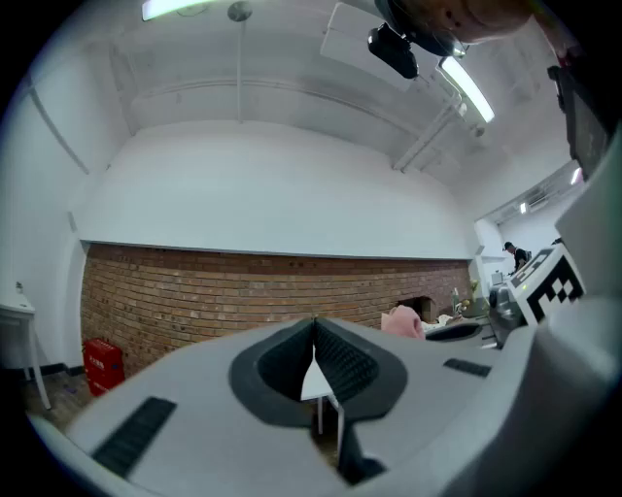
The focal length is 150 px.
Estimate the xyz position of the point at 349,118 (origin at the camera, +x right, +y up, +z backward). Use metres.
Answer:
(0.469, 1.594, -1.436)

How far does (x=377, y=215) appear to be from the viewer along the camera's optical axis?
4.547 feet

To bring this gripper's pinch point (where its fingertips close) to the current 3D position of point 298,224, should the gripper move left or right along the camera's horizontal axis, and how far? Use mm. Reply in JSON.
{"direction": "left", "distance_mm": 104}

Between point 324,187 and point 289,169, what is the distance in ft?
1.217

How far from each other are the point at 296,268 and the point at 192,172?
1253 mm

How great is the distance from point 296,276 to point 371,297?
0.698 m

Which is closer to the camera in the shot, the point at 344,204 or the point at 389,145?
the point at 344,204

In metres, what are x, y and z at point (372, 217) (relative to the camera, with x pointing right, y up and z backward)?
(0.597, 0.288, -1.352)

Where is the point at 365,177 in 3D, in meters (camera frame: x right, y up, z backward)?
(0.628, 0.812, -1.537)

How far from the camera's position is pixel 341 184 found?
1379 mm

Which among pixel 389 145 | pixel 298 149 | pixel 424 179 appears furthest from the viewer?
pixel 424 179

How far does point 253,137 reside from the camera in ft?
4.233

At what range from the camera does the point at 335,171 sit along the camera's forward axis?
1423 mm

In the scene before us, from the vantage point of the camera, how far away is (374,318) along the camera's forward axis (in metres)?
1.158

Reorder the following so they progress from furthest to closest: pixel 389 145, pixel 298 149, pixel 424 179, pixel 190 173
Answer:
pixel 424 179
pixel 389 145
pixel 298 149
pixel 190 173

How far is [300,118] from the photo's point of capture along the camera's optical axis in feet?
4.686

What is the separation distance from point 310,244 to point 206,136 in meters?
1.632

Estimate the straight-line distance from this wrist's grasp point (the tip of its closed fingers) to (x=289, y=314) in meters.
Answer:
1.015

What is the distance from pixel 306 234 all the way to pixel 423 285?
148.1cm

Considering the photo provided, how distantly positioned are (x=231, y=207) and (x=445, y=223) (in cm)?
282.8

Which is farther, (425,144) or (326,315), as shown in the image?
(425,144)

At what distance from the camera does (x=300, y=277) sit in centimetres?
112.2

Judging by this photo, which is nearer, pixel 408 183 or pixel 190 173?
pixel 190 173

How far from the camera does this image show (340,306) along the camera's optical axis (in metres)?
1.126

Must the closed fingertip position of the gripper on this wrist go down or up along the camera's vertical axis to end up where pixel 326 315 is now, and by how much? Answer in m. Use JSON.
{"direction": "down", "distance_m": 0.480}

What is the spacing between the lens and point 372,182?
5.069 feet

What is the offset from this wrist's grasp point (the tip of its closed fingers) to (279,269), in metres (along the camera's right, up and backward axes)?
(-0.253, -0.116, -0.988)
